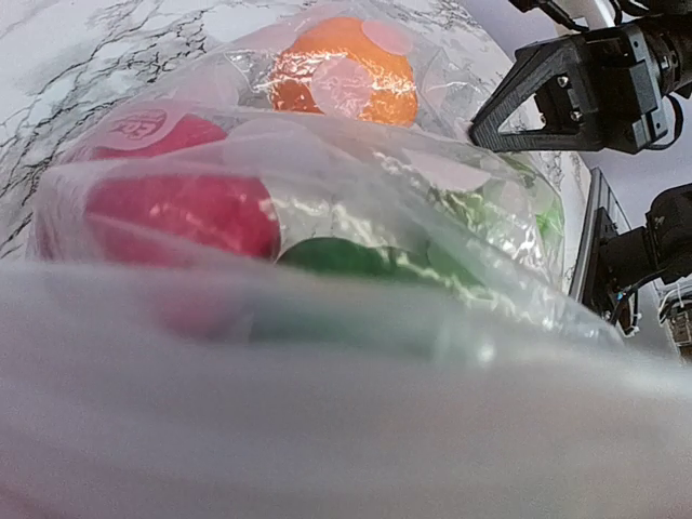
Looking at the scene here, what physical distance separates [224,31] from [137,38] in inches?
2.23

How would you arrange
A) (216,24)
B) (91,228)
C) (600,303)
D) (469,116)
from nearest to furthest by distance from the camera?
(91,228) < (216,24) < (469,116) < (600,303)

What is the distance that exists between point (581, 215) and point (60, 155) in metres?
0.488

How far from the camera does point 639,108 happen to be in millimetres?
134

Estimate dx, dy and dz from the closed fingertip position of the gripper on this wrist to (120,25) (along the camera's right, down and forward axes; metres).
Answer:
(-0.140, -0.197, 0.061)

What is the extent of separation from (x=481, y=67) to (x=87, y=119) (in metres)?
0.395

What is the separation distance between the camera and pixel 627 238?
33.6cm

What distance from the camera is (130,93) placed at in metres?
0.149

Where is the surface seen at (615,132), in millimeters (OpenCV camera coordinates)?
(145, -74, 156)

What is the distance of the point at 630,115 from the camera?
0.142 m

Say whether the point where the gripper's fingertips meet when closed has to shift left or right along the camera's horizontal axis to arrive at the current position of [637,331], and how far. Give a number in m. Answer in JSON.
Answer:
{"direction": "right", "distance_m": 0.379}

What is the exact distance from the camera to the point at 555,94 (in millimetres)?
171

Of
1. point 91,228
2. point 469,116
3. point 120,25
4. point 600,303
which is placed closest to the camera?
point 91,228

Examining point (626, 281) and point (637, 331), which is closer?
point (626, 281)

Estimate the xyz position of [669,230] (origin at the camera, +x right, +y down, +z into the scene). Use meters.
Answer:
(0.326, -0.037, 0.276)

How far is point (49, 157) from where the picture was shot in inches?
4.75

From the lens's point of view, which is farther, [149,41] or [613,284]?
[613,284]

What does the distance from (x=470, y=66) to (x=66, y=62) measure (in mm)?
374

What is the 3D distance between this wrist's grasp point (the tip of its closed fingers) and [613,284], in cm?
39.5

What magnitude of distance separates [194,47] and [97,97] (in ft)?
0.223

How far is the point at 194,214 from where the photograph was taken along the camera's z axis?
0.061 meters

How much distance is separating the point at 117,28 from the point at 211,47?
0.062 meters

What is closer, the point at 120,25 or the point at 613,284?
the point at 120,25

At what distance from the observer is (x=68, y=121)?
12.9 cm

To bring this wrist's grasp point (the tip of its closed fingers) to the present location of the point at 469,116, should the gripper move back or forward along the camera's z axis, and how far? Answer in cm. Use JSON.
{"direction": "forward", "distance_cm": 21.1}

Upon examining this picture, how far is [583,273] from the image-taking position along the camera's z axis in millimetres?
338

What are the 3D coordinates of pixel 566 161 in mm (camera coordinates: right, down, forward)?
(282, -139, 414)
